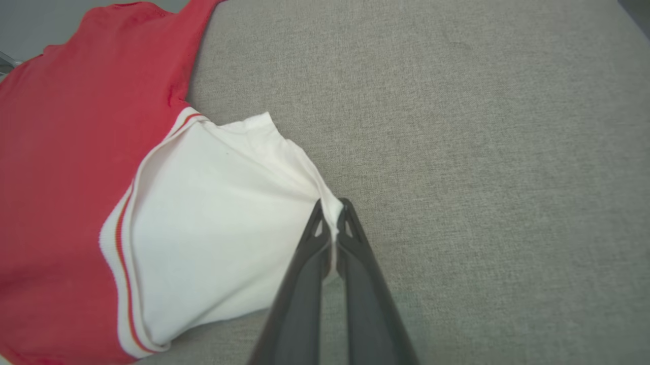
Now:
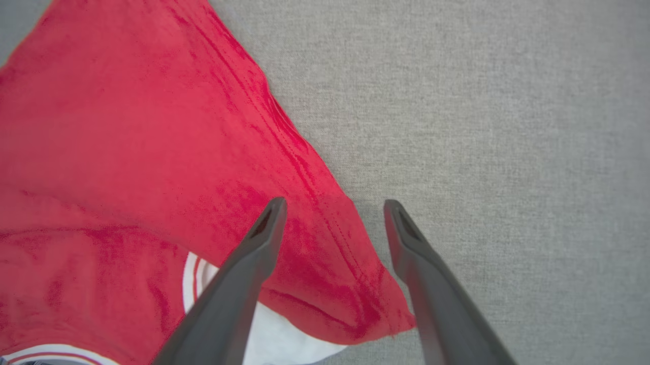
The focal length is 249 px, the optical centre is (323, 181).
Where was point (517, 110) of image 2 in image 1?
[493, 203]
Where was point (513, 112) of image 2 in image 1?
[488, 206]
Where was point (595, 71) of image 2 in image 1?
[569, 147]
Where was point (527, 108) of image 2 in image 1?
[504, 199]
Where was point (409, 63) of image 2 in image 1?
[367, 172]
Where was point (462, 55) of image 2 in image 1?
[419, 156]
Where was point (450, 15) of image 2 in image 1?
[400, 122]
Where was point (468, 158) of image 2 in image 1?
[451, 266]
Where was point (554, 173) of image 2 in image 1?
[560, 269]
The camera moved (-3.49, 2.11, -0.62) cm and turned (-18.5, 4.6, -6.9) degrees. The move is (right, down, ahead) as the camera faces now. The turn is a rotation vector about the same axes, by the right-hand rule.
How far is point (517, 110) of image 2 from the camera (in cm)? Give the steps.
Match in image 1: (493, 203)
Lens distortion: small
Without the rotation = (493, 203) rotated by (18.5, -4.6, 6.9) degrees = (468, 141)
Parallax in x = 468 - 517 = -49 px
Pixels from centre = 468 - 323 = 145 px
Depth = (focal length * move right - pixels from centre * move ahead) / parallax = (249 * (-3.49) - 145 * (-0.62)) / (-49) = (-869.01 - (-89.9)) / (-49) = -779.11 / (-49) = 15.9 cm
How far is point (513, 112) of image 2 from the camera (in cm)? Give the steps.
Match in image 1: (488, 206)
Lens distortion: small
Without the rotation = (488, 206) rotated by (18.5, -4.6, 6.9) degrees = (462, 144)
Parallax in x = 462 - 513 = -51 px
Pixels from centre = 462 - 323 = 139 px
Depth = (focal length * move right - pixels from centre * move ahead) / parallax = (249 * (-3.49) - 139 * (-0.62)) / (-51) = (-869.01 - (-86.18)) / (-51) = -782.83 / (-51) = 15.3 cm
